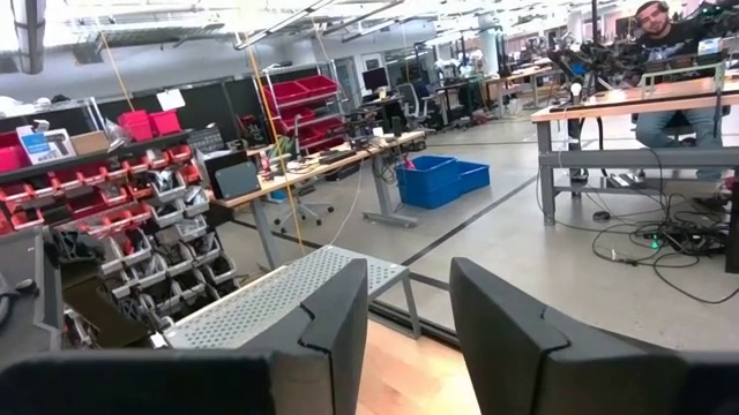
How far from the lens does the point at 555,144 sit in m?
2.71

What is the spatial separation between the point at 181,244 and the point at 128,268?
291mm

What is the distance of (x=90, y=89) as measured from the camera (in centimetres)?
413.6

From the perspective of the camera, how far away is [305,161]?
2924 millimetres

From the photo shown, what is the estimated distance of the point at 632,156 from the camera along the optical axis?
229.0 cm

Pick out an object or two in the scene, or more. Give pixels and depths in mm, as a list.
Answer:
- shelf bins (98, 190): 1981 mm

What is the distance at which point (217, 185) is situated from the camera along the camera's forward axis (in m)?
2.28

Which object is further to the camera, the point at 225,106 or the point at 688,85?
the point at 225,106

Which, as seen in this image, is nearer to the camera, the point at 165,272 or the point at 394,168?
the point at 165,272

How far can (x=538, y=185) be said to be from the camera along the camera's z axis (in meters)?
3.41

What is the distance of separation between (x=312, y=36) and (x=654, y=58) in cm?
413.3

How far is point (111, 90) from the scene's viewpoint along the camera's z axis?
166.93 inches

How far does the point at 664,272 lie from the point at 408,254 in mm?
1479

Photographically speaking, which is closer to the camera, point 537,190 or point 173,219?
point 173,219

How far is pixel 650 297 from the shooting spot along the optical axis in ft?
5.76

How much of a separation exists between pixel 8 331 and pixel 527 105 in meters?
5.99

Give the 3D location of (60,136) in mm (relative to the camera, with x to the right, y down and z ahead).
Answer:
(-1559, -367, 1856)

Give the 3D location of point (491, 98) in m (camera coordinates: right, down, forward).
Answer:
(1.770, -1.635, 5.477)
